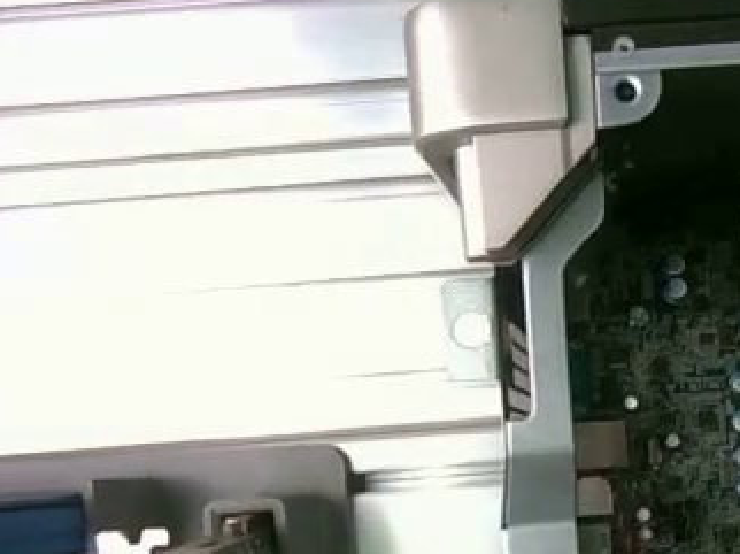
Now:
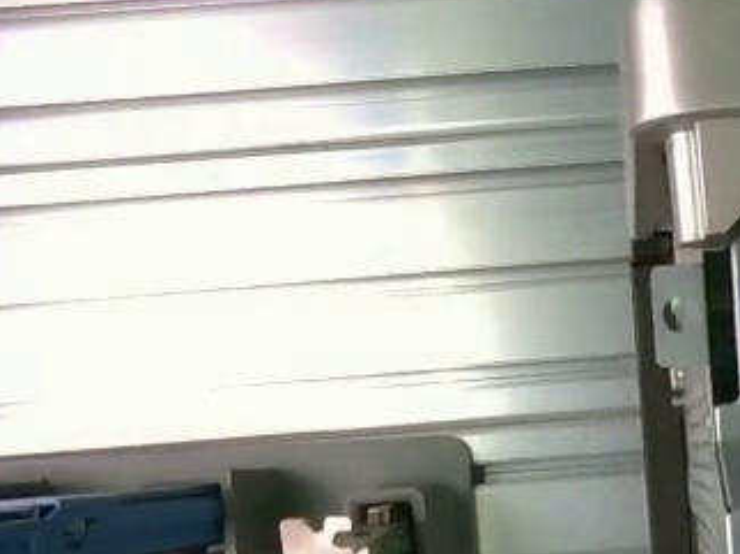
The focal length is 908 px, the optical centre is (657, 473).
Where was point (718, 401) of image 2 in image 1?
[509, 415]
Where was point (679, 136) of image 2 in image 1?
[461, 151]
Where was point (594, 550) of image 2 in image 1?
out of view
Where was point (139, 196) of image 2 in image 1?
[15, 205]
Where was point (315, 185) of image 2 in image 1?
[192, 194]
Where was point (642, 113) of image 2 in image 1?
[422, 128]
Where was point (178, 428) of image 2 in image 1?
[56, 437]
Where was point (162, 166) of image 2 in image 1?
[38, 175]
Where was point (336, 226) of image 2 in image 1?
[212, 235]
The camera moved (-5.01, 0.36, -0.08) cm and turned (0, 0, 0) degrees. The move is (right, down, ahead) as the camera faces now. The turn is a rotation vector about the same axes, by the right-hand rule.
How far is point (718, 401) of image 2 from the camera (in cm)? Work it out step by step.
In image 1: (509, 415)
Lens distortion: small
Corrected for the turn = (509, 415) rotated by (0, 0, 0) degrees = (509, 415)
Parallax in x = 509 - 718 = -209 px
Pixels from centre = 509 - 657 = -148 px
Depth = (focal length × move right - pixels from centre × move ahead) / parallax = (908 × (-5.01) - (-148) × (-0.08)) / (-209) = (-4549.08 - 11.84) / (-209) = -4560.92 / (-209) = 21.8 cm
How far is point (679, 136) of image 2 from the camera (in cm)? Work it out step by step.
In image 1: (461, 151)
Lens distortion: small
Corrected for the turn = (461, 151) rotated by (0, 0, 0) degrees = (461, 151)
Parallax in x = 461 - 679 = -218 px
Pixels from centre = 461 - 657 = -196 px
Depth = (focal length × move right - pixels from centre × move ahead) / parallax = (908 × (-5.01) - (-196) × (-0.08)) / (-218) = (-4549.08 - 15.68) / (-218) = -4564.76 / (-218) = 20.9 cm
